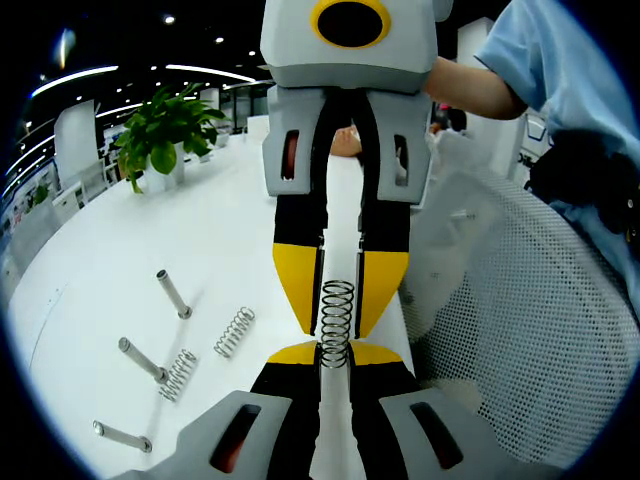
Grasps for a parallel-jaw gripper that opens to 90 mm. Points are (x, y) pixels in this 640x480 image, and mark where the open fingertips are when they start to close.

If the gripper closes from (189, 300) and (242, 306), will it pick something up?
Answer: No

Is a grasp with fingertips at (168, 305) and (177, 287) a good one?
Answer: Yes

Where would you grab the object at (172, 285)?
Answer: [[154, 312], [193, 281]]

